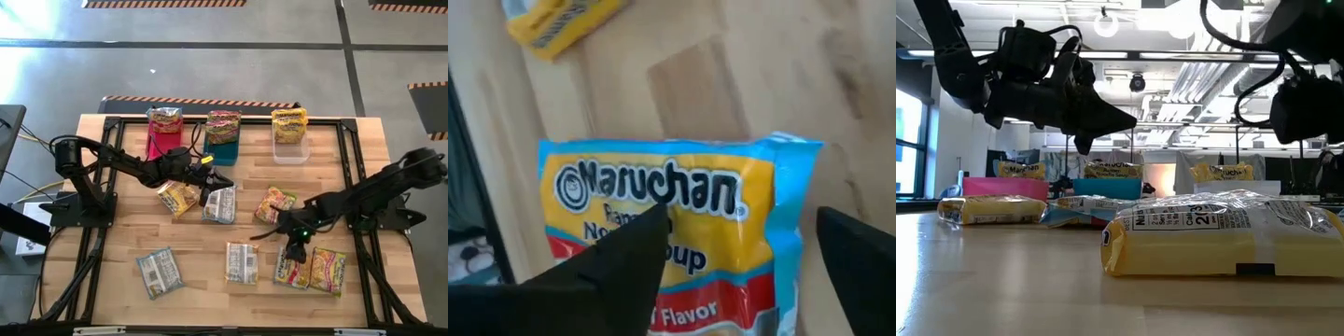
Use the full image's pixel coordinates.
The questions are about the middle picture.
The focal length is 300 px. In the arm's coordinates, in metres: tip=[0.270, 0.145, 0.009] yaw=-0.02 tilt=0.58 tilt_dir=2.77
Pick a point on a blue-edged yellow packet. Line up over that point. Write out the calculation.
Blue-edged yellow packet: pixel (678, 229)
Going straight down, the gripper lands at: (745, 219)
Gap right in the image ≈ -0.020 m
Gap up in the image ≈ -0.002 m
Image right, in the arm's axes = (cos(yaw), sin(yaw)) = (cos(-0.02), sin(-0.02)) = (1.000, -0.020)
Image up, in the arm's axes = (-sin(yaw), cos(yaw)) = (0.020, 1.000)
Move = gap right * image right + gap up * image up = -0.020 * (1.000, -0.020) + (-0.002) * (0.020, 1.000) = (-0.020, -0.002) m
Target = tip + move = (0.270, 0.145) + (-0.020, -0.002) = (0.250, 0.143) m
Distance to move = sqrt((-0.020)^2 + (-0.002)^2) = 0.02010 m
Lined up to begin with (within 0.02 m)? 0.02010 >= 0.02, so no
